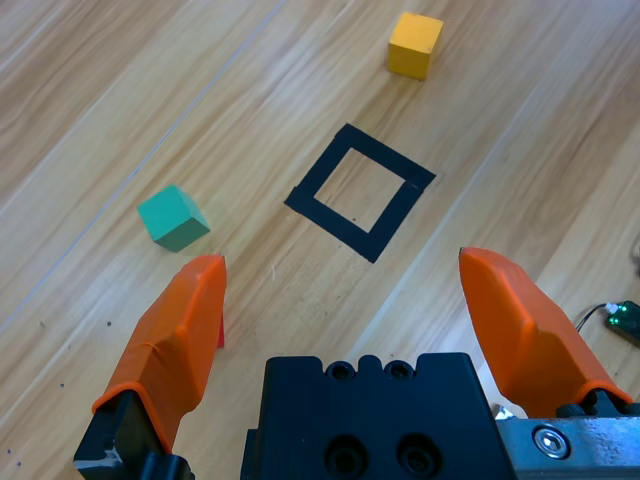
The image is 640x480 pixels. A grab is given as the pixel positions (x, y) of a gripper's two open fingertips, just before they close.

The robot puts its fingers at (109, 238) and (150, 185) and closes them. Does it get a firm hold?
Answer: No

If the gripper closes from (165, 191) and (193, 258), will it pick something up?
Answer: Yes

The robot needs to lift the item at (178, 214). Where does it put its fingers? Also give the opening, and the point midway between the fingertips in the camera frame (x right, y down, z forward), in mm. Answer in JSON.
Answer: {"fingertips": [[158, 249], [199, 195]], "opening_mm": 64, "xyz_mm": [-133, -20, 374]}

